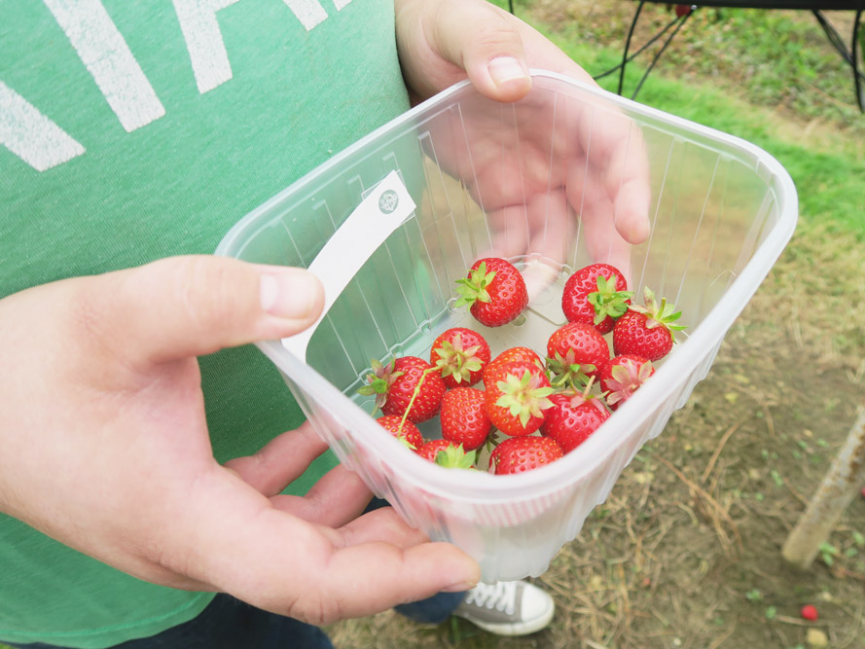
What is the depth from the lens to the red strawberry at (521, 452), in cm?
23.4
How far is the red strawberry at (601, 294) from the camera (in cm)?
30.2
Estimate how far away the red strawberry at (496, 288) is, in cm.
30.8
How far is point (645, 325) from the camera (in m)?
0.28
